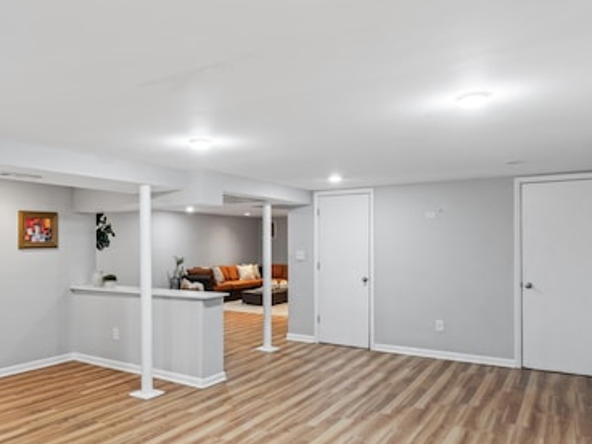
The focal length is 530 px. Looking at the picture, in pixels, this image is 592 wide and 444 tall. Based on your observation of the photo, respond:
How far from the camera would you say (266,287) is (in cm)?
681

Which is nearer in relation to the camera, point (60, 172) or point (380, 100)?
point (380, 100)

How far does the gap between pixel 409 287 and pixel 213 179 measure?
2.93 metres

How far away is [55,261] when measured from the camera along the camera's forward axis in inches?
222

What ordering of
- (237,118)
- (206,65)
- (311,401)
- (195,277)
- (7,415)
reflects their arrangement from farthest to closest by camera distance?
1. (195,277)
2. (311,401)
3. (7,415)
4. (237,118)
5. (206,65)

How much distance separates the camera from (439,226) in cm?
662

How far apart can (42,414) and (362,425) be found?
8.26 feet

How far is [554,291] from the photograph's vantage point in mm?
6021

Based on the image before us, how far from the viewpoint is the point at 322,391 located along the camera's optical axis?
492 centimetres

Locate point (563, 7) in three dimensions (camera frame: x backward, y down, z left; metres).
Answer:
(-1.85, -0.68, -0.83)

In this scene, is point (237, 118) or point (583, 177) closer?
point (237, 118)

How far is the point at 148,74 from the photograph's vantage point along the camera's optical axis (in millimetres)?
2312

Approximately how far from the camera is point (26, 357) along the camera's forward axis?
5.23 meters

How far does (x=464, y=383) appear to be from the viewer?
5.37 m

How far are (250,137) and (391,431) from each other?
2.38m

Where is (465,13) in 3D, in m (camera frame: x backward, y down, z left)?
(-1.85, -0.67, -0.54)

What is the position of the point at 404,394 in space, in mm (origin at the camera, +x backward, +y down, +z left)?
(-4923, 1590, -975)

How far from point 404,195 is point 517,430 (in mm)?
3360

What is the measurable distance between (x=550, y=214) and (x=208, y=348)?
3.91m

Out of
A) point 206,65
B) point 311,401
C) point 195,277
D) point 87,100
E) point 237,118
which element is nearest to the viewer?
point 206,65

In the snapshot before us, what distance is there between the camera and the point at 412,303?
265 inches

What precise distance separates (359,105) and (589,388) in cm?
404

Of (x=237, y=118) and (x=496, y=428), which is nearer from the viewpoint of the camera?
(x=237, y=118)
